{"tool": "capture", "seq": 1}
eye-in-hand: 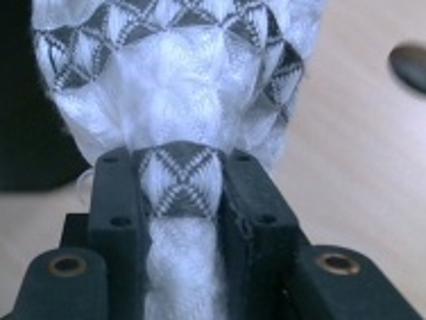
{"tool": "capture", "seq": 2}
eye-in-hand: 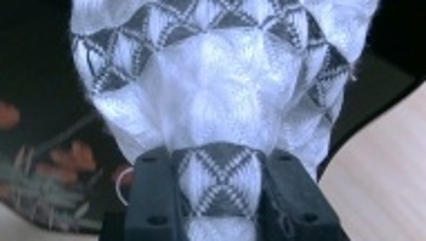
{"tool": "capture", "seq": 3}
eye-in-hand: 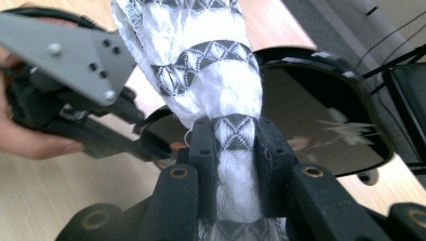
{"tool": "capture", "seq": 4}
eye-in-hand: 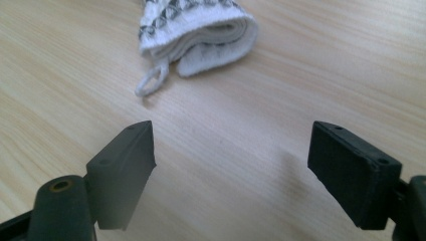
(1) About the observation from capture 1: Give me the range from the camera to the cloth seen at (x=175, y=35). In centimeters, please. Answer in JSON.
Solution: {"answer_cm": 10.0}
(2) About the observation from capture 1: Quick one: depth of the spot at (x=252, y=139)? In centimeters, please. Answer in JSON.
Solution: {"answer_cm": 12.0}
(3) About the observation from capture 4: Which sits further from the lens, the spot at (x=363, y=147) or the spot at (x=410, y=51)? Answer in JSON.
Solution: {"answer": "spot at (x=410, y=51)"}
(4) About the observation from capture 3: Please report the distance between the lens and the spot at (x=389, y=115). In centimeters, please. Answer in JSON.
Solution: {"answer_cm": 134.8}
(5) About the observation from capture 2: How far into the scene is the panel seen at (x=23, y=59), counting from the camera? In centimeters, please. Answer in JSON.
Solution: {"answer_cm": 17.8}
